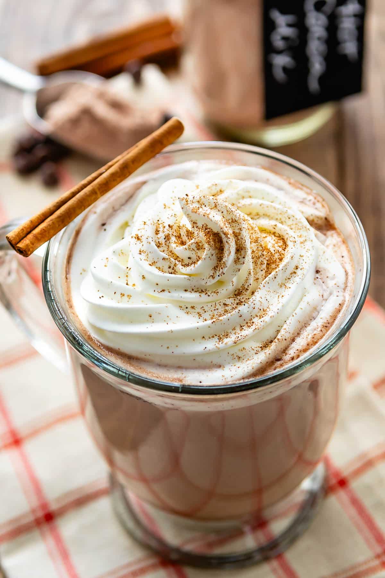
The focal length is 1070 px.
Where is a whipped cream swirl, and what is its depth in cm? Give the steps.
Location: (213, 274)
Opposite edges: (74, 299), (333, 251)
Apparent span = √((333 − 74)² + (299 − 251)²) = 263 px
True span ≈ 7.2 cm
Distance from the camera = focal length × true span / apparent span = 1070 × 7.2 / 263 = 29.3 cm
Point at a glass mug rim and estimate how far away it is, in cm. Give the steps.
Location: (234, 386)
Opposite edges: (77, 349), (365, 240)
Apparent span = √((365 − 77)² + (349 − 240)²) = 308 px
True span ≈ 8.1 cm
Distance from the camera = focal length × true span / apparent span = 1070 × 8.1 / 308 = 28.1 cm
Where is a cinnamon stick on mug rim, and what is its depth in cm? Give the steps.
Location: (89, 189)
Opposite edges: (13, 247), (181, 122)
Apparent span = √((181 − 13)² + (247 − 122)²) = 209 px
True span ≈ 6.1 cm
Distance from the camera = focal length × true span / apparent span = 1070 × 6.1 / 209 = 31.2 cm
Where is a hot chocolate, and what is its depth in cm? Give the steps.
Location: (208, 330)
Opposite edges: (199, 151), (216, 518)
Apparent span = √((216 − 199)² + (518 − 151)²) = 367 px
True span ≈ 10.1 cm
Distance from the camera = focal length × true span / apparent span = 1070 × 10.1 / 367 = 29.4 cm
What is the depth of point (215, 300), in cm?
28.9
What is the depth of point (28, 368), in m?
0.410
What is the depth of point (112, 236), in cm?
30.9
